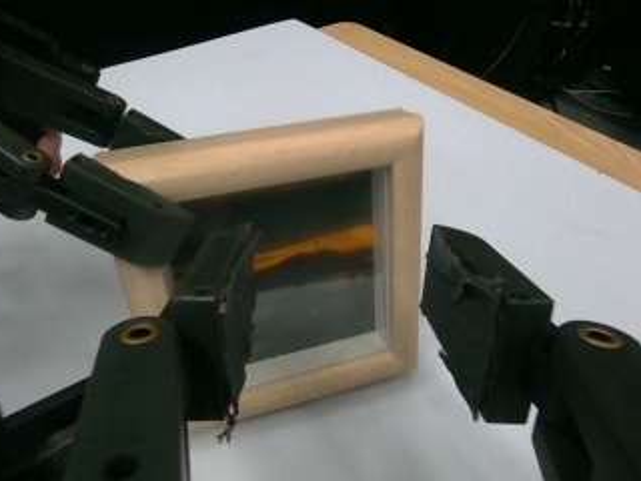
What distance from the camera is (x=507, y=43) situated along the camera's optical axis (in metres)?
1.332

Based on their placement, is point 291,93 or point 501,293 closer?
point 501,293

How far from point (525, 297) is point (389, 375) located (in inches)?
5.66

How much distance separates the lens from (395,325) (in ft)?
0.652

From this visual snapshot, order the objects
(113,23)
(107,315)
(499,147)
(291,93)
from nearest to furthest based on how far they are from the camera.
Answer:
1. (107,315)
2. (499,147)
3. (291,93)
4. (113,23)

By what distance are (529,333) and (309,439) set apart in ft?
0.490

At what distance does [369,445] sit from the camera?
196mm

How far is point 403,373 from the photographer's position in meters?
0.222

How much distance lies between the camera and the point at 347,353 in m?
0.200

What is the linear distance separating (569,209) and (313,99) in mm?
236

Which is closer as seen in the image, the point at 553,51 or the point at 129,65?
the point at 129,65

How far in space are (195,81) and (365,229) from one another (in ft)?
1.082

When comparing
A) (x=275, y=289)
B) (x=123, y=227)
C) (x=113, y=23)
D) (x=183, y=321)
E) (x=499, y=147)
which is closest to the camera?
(x=183, y=321)

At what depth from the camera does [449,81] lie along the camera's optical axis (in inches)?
19.47

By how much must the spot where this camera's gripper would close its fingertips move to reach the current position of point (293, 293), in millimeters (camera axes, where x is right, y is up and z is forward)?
(-14, -16, 69)

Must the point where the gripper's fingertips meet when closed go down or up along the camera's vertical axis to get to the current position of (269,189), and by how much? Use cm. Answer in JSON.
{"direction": "up", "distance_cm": 2.5}

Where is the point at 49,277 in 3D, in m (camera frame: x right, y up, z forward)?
(-0.162, -0.022, 0.250)

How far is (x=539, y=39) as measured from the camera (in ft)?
4.458

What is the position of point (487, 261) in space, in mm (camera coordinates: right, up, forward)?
(31, -4, 84)

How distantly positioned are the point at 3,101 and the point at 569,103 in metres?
1.904

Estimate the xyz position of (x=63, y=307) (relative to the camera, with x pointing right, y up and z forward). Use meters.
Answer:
(-0.145, -0.038, 0.236)

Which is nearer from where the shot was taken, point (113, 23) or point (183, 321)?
point (183, 321)

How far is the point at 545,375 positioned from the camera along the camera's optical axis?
0.071m

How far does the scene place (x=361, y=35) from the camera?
57.7 centimetres

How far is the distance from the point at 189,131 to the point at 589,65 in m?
1.928

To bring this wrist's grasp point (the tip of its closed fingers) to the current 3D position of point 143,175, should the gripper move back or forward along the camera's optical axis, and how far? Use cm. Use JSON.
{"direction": "forward", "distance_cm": 1.9}

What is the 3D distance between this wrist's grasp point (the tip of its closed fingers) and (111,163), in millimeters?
80
